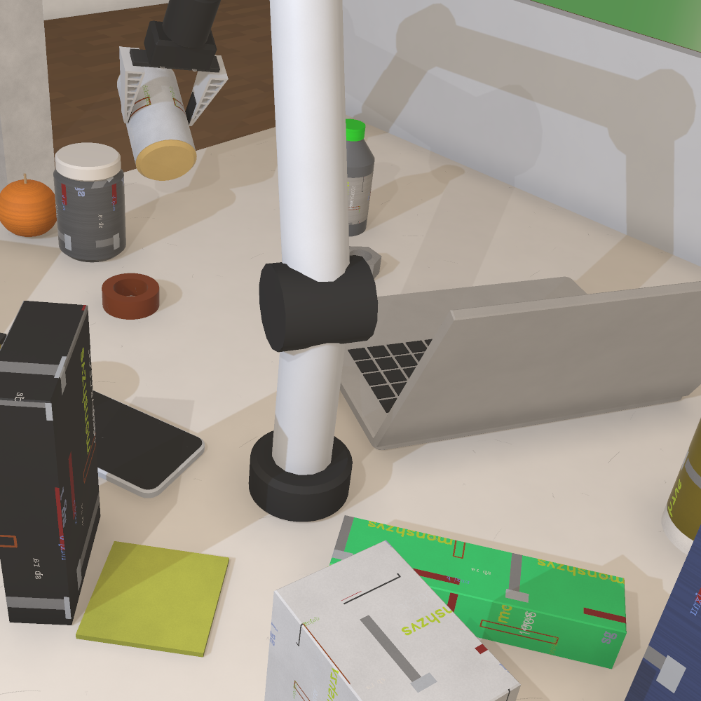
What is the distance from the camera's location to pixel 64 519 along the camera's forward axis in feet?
1.82

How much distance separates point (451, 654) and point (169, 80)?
806 millimetres

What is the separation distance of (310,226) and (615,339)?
10.16 inches

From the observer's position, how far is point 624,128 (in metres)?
1.09

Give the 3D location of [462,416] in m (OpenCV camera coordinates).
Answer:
(0.088, 0.052, 0.756)

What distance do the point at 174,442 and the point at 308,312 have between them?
0.668 feet

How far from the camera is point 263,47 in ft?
13.69

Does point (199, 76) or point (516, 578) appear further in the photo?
point (199, 76)

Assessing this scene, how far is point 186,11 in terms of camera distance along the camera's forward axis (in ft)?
2.98

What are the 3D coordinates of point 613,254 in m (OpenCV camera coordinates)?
(0.302, -0.111, 1.099)

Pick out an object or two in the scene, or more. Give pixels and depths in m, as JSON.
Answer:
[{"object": "laptop", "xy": [519, 357], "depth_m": 0.686}, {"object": "box", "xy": [508, 592], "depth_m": 0.611}]

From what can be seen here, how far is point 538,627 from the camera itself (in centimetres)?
60.7

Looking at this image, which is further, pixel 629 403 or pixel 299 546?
pixel 629 403

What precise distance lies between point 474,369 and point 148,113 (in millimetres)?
527

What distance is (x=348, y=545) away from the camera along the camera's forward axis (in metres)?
0.63

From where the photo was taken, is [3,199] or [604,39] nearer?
[3,199]

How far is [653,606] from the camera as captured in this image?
663 millimetres

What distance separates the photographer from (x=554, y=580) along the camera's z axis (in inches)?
24.57
